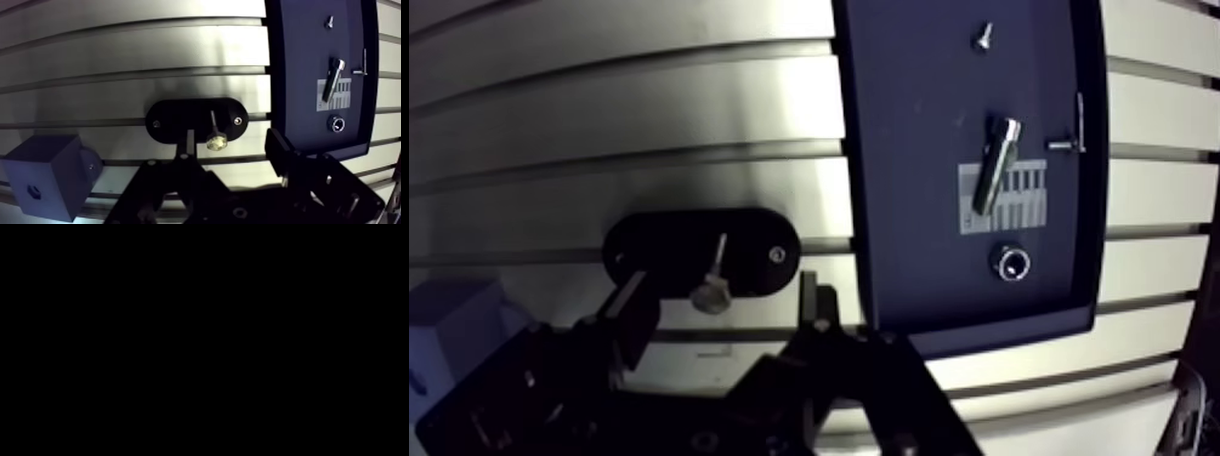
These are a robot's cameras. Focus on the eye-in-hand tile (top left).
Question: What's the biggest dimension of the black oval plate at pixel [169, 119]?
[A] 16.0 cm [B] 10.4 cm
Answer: B

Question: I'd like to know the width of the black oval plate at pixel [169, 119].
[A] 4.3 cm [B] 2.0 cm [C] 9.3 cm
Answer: A

